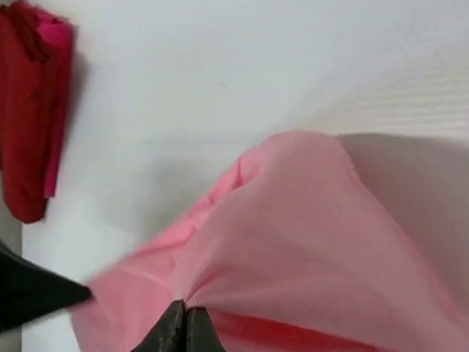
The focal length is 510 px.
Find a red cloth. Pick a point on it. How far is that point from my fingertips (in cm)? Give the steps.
Where the fingertips would meet: at (188, 311), depth ≈ 14.9 cm
Red cloth: at (30, 82), depth ≈ 64.0 cm
Ahead = object depth - fingertip depth = 64.0 - 14.9 = 49.1 cm
Right of the fingertips ≈ -22.1 cm
Down from the fingertips ≈ -22.8 cm
Straight-line distance = √(ahead² + right² + down²) = √(49.1² + (-22.1)² + (-22.8)²) = 58.5 cm
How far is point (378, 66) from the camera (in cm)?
33.6
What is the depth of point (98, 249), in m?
0.64
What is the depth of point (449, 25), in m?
0.30
